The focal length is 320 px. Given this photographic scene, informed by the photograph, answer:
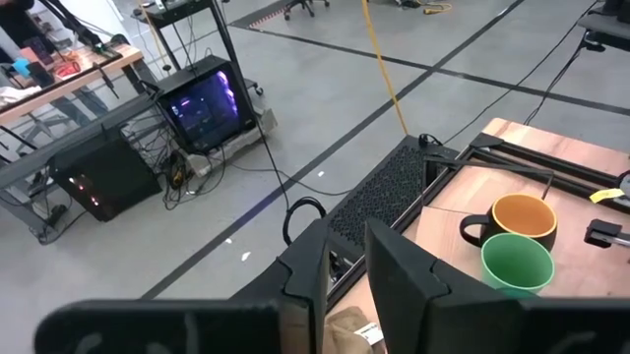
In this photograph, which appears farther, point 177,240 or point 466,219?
point 177,240

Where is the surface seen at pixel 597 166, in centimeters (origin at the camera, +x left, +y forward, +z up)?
(-63.3, 71.1, 3.0)

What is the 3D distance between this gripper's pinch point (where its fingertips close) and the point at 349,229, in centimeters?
98.0

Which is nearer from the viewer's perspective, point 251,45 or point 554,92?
point 554,92

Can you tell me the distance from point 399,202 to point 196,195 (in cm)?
166.5

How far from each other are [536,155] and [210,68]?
2005mm

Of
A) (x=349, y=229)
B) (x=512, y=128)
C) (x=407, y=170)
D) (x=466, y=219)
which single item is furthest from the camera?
(x=407, y=170)

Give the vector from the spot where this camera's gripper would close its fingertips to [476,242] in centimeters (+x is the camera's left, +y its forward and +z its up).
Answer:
(-27.6, 45.8, -9.3)

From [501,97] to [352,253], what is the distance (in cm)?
219.0

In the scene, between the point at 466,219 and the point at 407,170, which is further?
the point at 407,170

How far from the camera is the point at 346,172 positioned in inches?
87.04

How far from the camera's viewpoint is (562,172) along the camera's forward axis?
71.7 cm

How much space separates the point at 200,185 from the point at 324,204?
0.990 metres

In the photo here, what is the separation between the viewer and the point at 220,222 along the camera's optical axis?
6.748ft

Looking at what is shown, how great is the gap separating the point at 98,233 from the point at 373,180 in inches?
80.68

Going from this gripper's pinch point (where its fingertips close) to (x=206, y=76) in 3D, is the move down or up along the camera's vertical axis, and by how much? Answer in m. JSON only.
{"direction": "up", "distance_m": 0.719}

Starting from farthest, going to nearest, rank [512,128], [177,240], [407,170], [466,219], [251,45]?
[251,45] > [177,240] > [407,170] > [512,128] > [466,219]

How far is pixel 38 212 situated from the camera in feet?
7.635

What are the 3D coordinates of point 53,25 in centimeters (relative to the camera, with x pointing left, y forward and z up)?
(204.0, 243.5, 119.8)

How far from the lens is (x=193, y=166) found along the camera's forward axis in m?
2.269

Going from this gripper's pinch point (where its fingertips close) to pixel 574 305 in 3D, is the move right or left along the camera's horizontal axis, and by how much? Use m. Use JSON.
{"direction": "right", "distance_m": 0.018}

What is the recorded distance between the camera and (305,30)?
4.404 metres

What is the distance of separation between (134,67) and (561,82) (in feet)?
10.488

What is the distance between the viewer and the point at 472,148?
81.4 centimetres

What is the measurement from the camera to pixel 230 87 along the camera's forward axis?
2284 mm

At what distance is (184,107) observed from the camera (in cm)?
214.2

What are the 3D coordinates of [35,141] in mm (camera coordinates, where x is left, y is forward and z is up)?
(2061, 2303, 284)
